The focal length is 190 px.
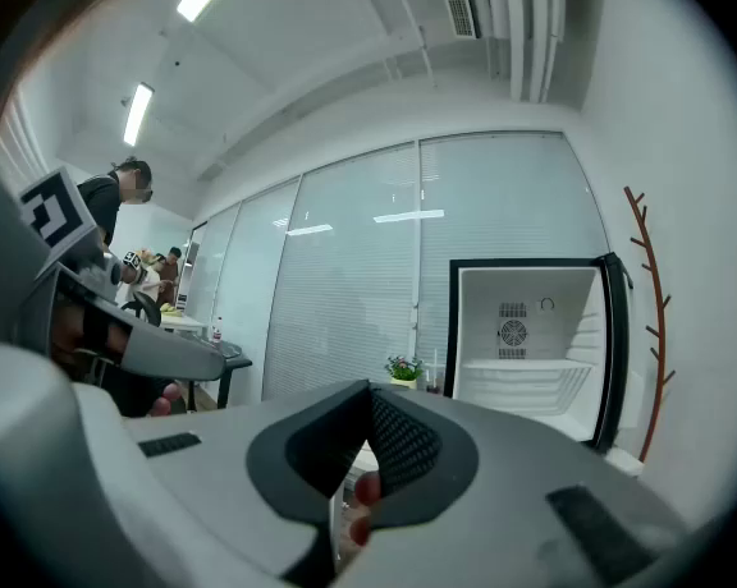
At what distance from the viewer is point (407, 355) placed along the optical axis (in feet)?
3.089

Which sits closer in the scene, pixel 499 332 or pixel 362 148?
pixel 499 332

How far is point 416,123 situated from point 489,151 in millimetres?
641

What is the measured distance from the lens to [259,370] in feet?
4.481

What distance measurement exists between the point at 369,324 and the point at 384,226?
59.0cm

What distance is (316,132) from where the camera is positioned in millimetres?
1672

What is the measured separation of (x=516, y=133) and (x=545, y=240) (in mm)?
822

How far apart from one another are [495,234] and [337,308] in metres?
0.982

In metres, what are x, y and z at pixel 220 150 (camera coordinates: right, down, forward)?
(-2.437, -2.325, 2.205)

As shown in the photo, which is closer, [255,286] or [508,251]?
[508,251]

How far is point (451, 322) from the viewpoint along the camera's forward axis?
0.434 m

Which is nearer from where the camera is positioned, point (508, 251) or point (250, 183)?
point (508, 251)

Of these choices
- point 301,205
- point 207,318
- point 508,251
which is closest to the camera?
point 508,251

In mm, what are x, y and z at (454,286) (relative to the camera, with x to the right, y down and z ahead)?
(209, -16, 444)

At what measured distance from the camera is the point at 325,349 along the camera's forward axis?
1.156m

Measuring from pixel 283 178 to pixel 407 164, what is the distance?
131.7cm

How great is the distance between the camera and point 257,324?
1455 millimetres

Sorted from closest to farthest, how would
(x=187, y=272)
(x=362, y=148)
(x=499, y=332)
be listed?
(x=499, y=332) < (x=362, y=148) < (x=187, y=272)

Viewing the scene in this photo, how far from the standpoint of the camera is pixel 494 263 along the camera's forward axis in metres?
0.412

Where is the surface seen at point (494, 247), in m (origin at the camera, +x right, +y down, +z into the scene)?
(0.635, -0.228, 0.853)

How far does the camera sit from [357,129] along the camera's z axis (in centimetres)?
141.4

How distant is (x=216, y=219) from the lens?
2.379 metres

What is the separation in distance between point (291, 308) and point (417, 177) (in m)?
1.250
